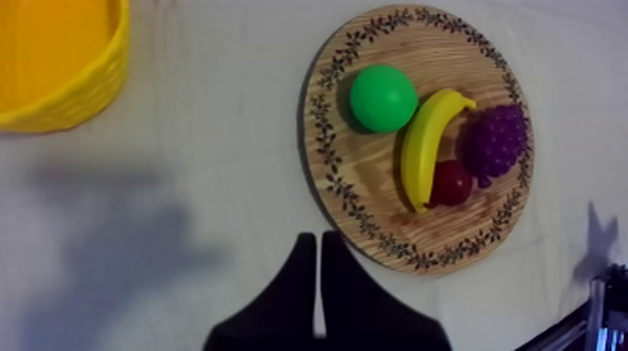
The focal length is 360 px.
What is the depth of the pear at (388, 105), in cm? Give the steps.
True span ≈ 6.9 cm
Edge pixels: (357, 74), (406, 123)
Span in pixels = √((406 − 357)² + (123 − 74)²) = 69 px
Distance = focal length × true span / span in pixels = 360 × 6.9 / 69 = 36.0 cm
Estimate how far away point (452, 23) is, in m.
0.423
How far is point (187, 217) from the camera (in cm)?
33.9
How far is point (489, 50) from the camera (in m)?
0.438
